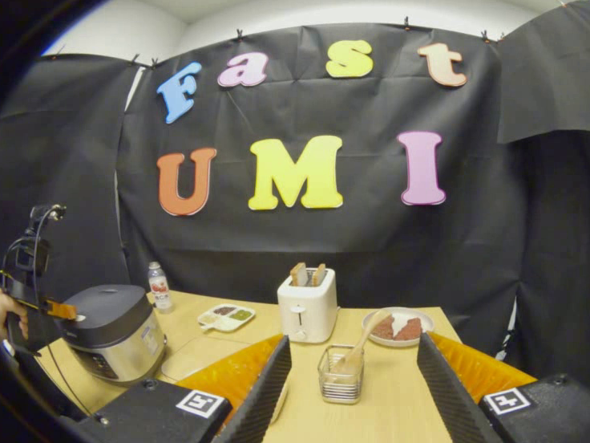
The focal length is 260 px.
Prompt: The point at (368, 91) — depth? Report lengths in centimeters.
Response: 90.3

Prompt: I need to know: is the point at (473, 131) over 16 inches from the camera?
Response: yep

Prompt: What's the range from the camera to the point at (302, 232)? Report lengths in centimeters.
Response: 95.5

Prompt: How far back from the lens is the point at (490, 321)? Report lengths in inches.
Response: 30.4

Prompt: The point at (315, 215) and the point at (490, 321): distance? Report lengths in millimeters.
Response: 902

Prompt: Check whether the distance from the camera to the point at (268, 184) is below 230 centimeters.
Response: yep

